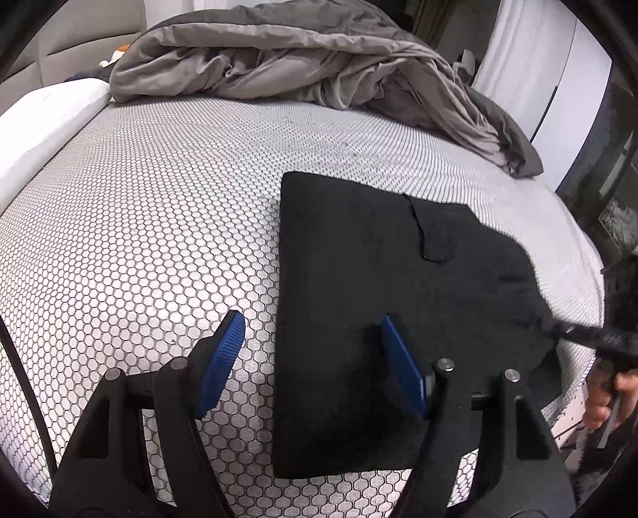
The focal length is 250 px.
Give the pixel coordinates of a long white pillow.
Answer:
[44, 120]

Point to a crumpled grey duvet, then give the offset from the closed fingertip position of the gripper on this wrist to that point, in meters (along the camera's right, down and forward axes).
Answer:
(303, 60), offset (-0.020, -0.478, 0.308)

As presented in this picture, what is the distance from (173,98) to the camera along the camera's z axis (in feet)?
1.52

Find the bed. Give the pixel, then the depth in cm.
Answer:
[140, 223], 20.8 cm

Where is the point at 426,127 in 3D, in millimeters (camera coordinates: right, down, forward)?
(365, -409, 662)

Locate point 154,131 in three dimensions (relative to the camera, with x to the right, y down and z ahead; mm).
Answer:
(-290, -226, 345)

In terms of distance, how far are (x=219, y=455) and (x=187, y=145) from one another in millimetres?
391

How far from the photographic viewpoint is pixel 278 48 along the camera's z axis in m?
0.41

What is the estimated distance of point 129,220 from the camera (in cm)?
20.7

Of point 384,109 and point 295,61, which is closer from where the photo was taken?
point 295,61

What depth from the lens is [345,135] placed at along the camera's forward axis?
45.2 cm

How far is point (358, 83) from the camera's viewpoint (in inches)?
20.49

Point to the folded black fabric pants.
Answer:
(379, 299)

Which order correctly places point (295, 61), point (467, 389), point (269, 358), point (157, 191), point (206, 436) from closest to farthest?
point (467, 389) < point (206, 436) < point (269, 358) < point (157, 191) < point (295, 61)

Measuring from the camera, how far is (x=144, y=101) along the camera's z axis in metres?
0.44

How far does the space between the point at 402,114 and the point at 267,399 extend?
79.2 cm

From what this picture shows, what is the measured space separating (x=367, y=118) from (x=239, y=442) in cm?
69.4

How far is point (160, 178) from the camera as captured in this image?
26.1 cm

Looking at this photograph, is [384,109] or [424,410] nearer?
[424,410]

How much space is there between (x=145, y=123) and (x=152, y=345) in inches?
17.95

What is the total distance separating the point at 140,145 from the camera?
1.020 feet
